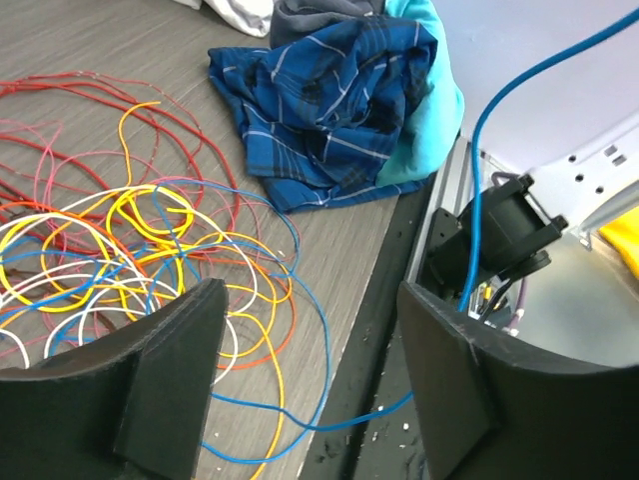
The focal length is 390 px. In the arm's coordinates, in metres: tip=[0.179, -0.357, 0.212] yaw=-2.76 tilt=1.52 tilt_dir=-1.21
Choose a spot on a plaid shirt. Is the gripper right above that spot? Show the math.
Plaid shirt: pixel (322, 102)
Where the gripper would land: (213, 409)
Gap right in the picture ≈ 0.054 m
Gap up in the picture ≈ 0.299 m
Picture right, in the arm's axes = (cos(yaw), sin(yaw)) = (cos(-2.76), sin(-2.76)) = (-0.928, -0.372)
Picture up, in the arm's axes = (-sin(yaw), cos(yaw)) = (0.372, -0.928)
Move = gap right × picture right + gap up × picture up = 0.054 × (-0.928, -0.372) + 0.299 × (0.372, -0.928) = (0.061, -0.298) m
Target = tip + move = (0.179, -0.357) + (0.061, -0.298) = (0.240, -0.655) m
Distance to move = √(0.061² + (-0.298)²) = 0.304 m
Lined up (within 0.02 m)? 0.304 ≥ 0.02, so no
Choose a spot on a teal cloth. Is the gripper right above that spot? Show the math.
Teal cloth: pixel (429, 134)
Where the gripper would land: (213, 409)
Gap right in the picture ≈ 0.183 m
Gap up in the picture ≈ 0.296 m
Picture right, in the arm's axes = (cos(yaw), sin(yaw)) = (cos(-2.76), sin(-2.76)) = (-0.928, -0.372)
Picture up, in the arm's axes = (-sin(yaw), cos(yaw)) = (0.372, -0.928)
Move = gap right × picture right + gap up × picture up = 0.183 × (-0.928, -0.372) + 0.296 × (0.372, -0.928) = (-0.060, -0.343) m
Target = tip + move = (0.179, -0.357) + (-0.060, -0.343) = (0.119, -0.700) m
Distance to move = √((-0.060)² + (-0.343)²) = 0.348 m
Lined up (within 0.02 m)? 0.348 ≥ 0.02, so no
